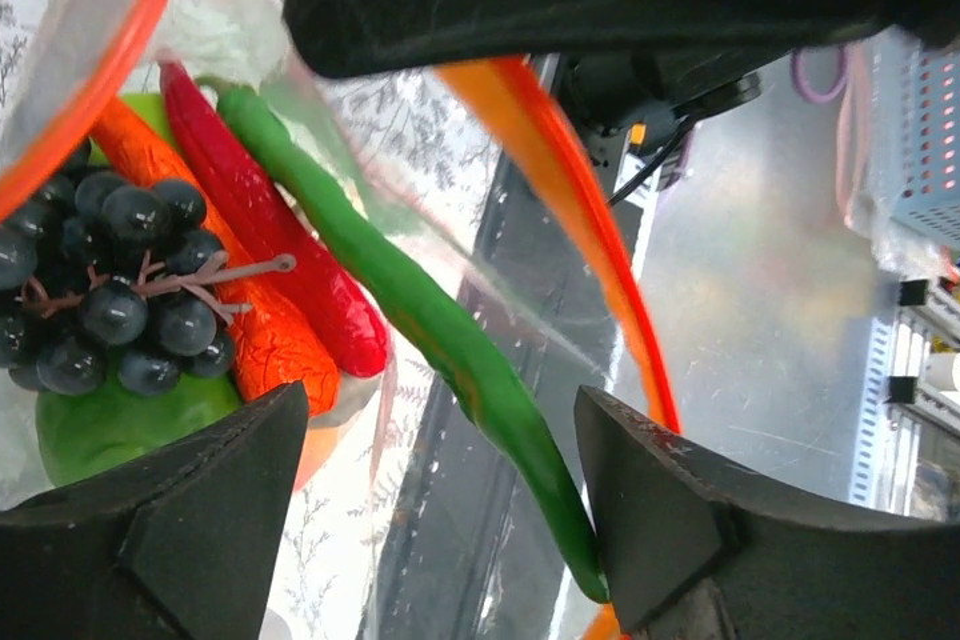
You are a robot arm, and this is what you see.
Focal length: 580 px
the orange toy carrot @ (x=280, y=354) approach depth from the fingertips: 4.4 centimeters
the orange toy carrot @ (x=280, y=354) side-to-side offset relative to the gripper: left: 5.8 centimeters
